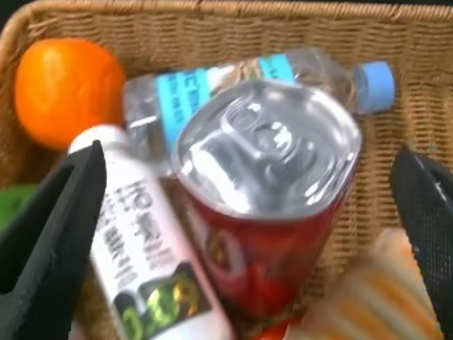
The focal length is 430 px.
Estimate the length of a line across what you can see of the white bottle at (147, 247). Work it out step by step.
True span ≈ 5.0 cm
Endpoints: (95, 269), (184, 233)
Span in pixels = √((184 - 95)² + (269 - 233)²) = 96 px
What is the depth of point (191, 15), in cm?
30.2
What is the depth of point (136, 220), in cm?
22.4
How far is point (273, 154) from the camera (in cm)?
13.5
